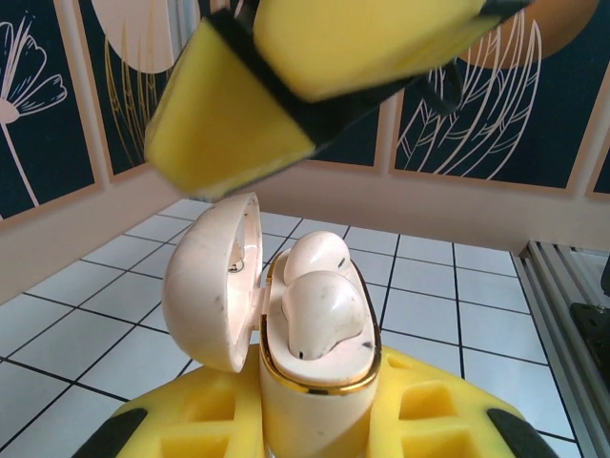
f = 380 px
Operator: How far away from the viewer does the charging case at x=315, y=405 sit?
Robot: 6.0 centimetres
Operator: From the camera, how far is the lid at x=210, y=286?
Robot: 6.0 centimetres
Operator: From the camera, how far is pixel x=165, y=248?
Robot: 66.8 centimetres
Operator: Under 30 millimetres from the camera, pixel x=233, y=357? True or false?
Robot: false
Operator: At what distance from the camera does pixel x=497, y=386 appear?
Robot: 41.1 centimetres
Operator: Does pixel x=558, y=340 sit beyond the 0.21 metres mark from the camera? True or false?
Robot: true
